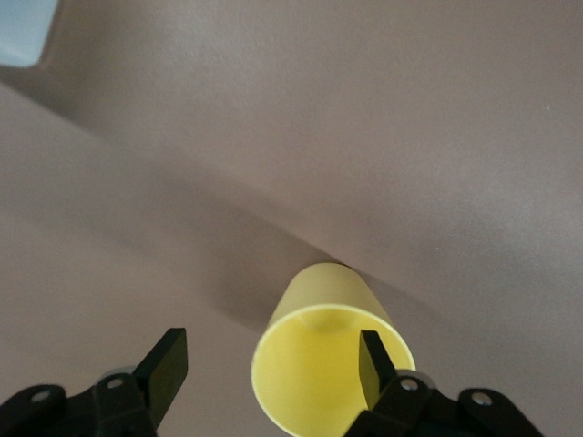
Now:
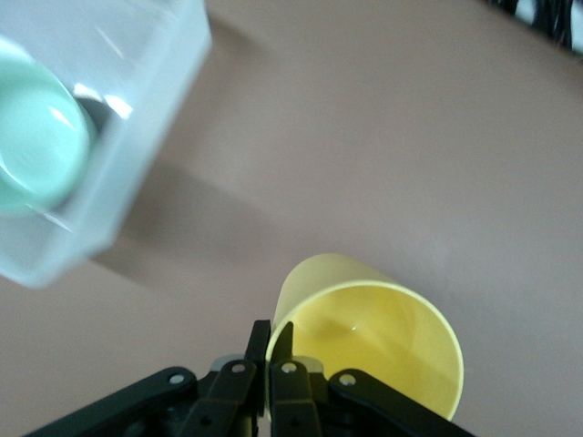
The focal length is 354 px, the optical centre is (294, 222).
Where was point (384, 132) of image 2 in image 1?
out of view
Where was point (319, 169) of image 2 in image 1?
out of view
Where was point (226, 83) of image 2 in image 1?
out of view
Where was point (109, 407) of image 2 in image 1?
on the gripper
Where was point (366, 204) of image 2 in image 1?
[440, 15]
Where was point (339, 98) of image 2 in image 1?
out of view
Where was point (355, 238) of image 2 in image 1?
[417, 74]
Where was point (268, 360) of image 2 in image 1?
on the gripper
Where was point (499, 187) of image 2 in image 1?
out of view
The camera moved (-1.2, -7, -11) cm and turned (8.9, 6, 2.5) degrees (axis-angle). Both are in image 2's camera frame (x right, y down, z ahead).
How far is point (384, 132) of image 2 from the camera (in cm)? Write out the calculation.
Match in image 1: out of view, so can't triangulate
Depth by eye ~ 32.6 cm
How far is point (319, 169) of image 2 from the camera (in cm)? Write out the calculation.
Match in image 1: out of view, so can't triangulate
Depth by eye ~ 32.6 cm
